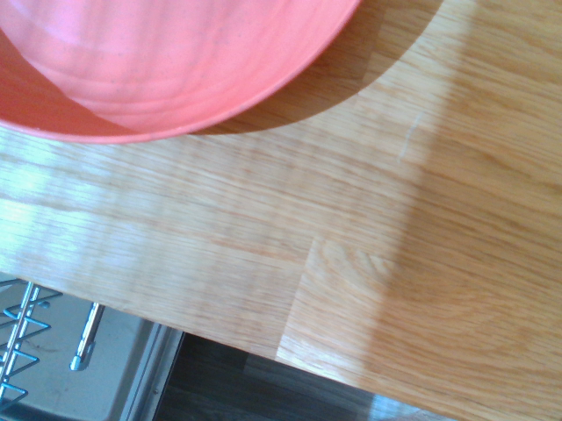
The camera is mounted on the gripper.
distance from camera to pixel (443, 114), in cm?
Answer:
Approximately 24.4cm.
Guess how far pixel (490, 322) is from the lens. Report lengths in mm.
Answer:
Roughly 243mm.
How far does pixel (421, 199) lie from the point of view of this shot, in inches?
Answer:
Around 9.6in.
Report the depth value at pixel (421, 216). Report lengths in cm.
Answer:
It's about 24.3cm away.
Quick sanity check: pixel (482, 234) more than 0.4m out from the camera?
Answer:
no
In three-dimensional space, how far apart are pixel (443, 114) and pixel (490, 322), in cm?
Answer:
9.7cm or so.
